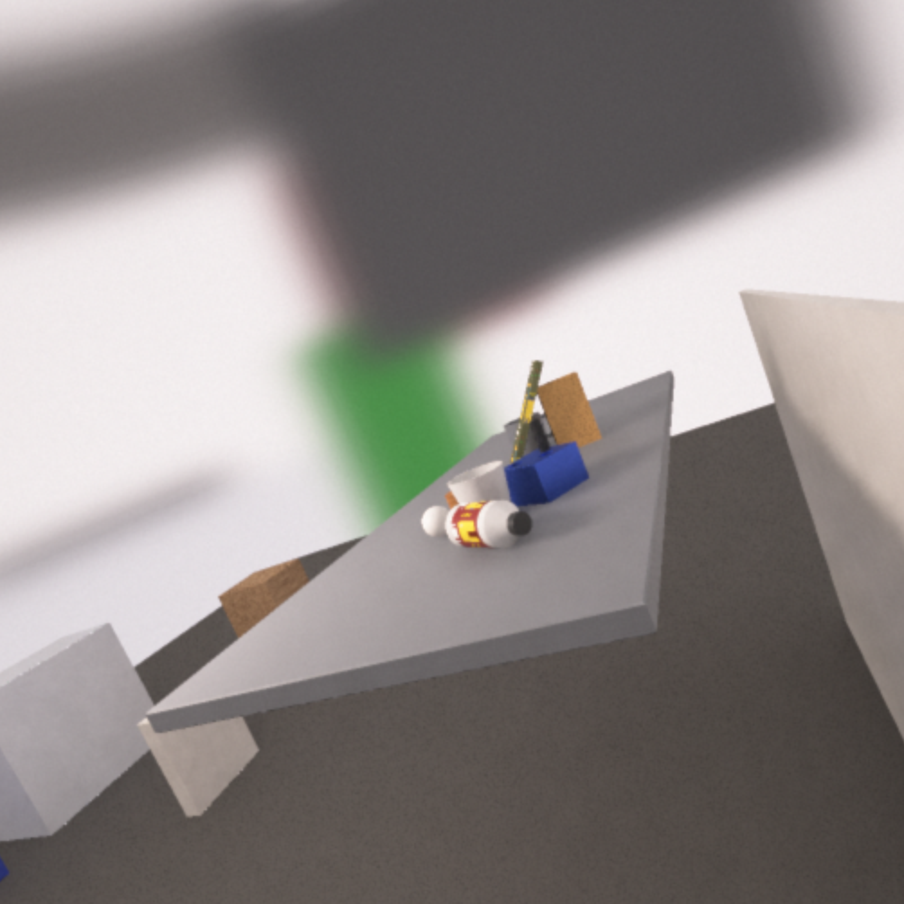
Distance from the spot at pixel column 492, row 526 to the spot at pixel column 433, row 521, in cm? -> 22.3 cm
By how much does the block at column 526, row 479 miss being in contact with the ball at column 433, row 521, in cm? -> 9.4 cm
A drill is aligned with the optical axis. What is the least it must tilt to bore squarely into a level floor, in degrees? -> 84 degrees
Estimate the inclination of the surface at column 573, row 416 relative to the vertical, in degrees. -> 0 degrees
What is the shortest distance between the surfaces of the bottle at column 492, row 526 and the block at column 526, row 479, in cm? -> 10.6 cm
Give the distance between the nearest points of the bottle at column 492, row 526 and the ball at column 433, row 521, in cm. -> 10.7 cm
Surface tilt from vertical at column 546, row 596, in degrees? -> 90 degrees
